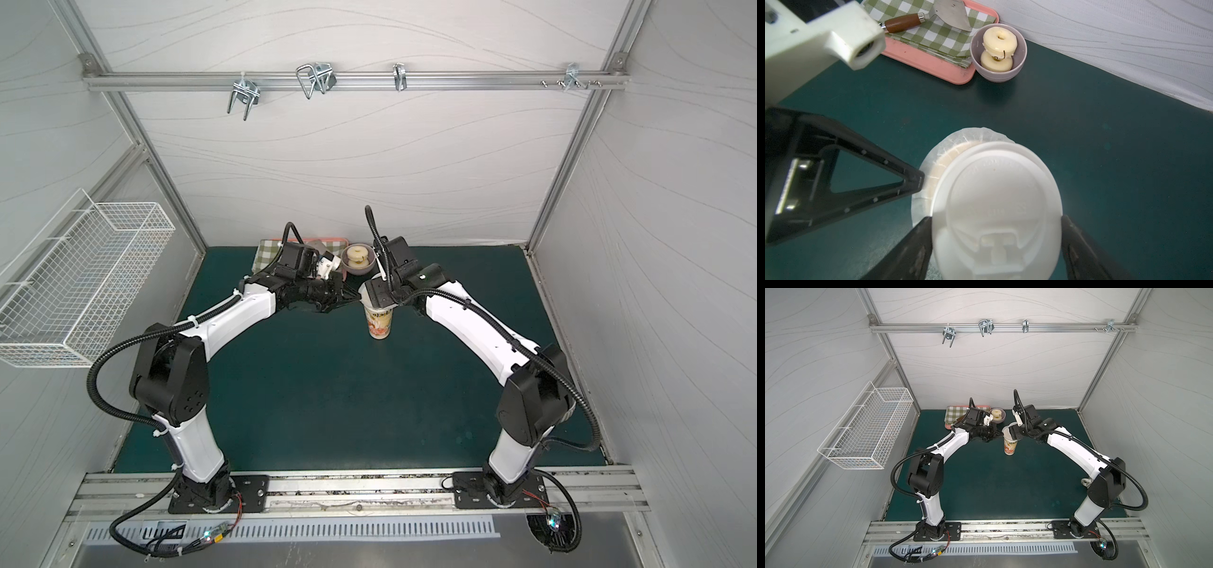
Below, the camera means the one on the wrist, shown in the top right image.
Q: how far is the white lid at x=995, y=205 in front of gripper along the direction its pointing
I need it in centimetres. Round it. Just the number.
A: 1
